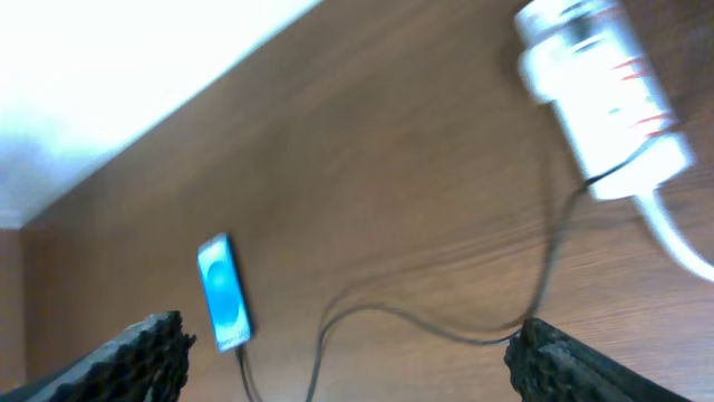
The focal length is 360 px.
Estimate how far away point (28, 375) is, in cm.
82.6
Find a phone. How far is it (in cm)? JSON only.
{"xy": [231, 328], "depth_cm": 52.4}
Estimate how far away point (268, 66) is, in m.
0.564
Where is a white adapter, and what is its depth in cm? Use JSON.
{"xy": [584, 65], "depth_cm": 30.3}
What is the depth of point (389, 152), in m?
0.441
